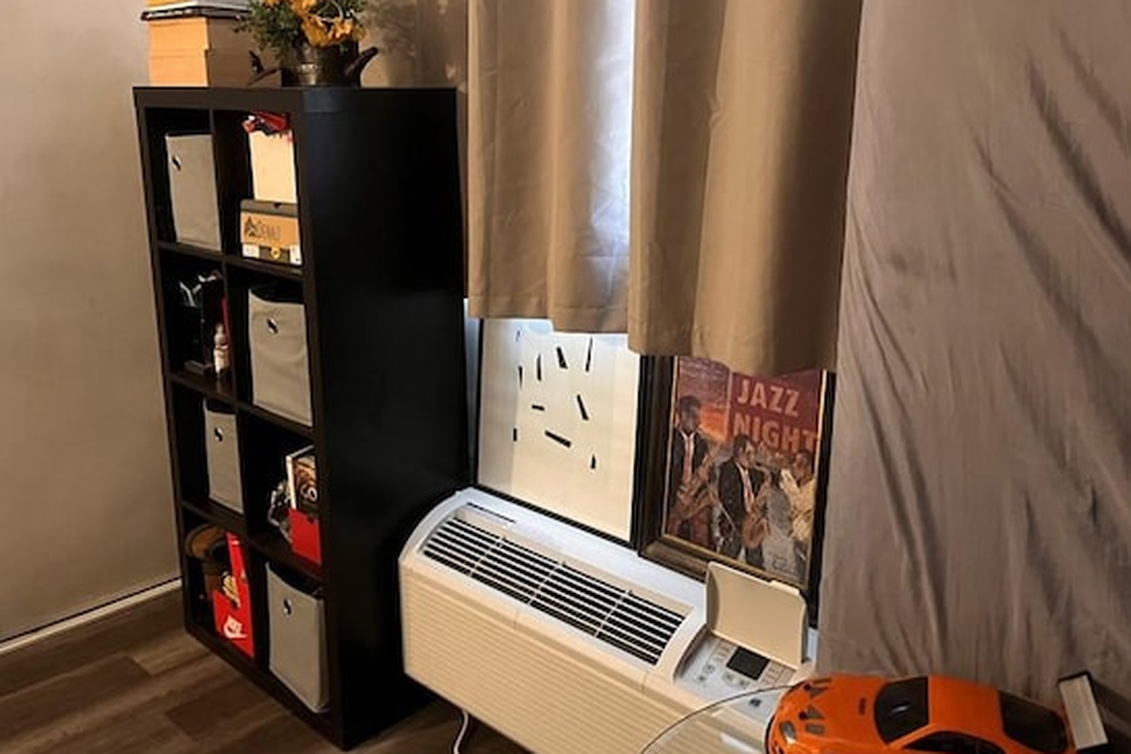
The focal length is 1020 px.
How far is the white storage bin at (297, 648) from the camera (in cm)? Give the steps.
Endpoints: (269, 566), (321, 712)
Actual size ≈ 29.2 cm
Size in the image = sqrt((321 - 269)^2 + (712 - 566)^2) = 155 px
Depth = focal length * actual size / size in the image = 1020 * 29.2 / 155 = 192.2 cm
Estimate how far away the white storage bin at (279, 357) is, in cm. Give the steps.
Endpoints: (253, 290), (311, 426)
Actual size ≈ 26.2 cm
Size in the image = sqrt((311 - 253)^2 + (426 - 290)^2) = 148 px
Depth = focal length * actual size / size in the image = 1020 * 26.2 / 148 = 180.6 cm
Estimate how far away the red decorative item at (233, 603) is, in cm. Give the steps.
Endpoints: (230, 533), (241, 653)
Actual size ≈ 24.7 cm
Size in the image = sqrt((241 - 230)^2 + (653 - 533)^2) = 121 px
Depth = focal length * actual size / size in the image = 1020 * 24.7 / 121 = 208.2 cm
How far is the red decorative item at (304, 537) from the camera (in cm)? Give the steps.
Endpoints: (290, 508), (319, 564)
Actual size ≈ 11.8 cm
Size in the image = sqrt((319 - 290)^2 + (564 - 508)^2) = 63 px
Depth = focal length * actual size / size in the image = 1020 * 11.8 / 63 = 191.0 cm
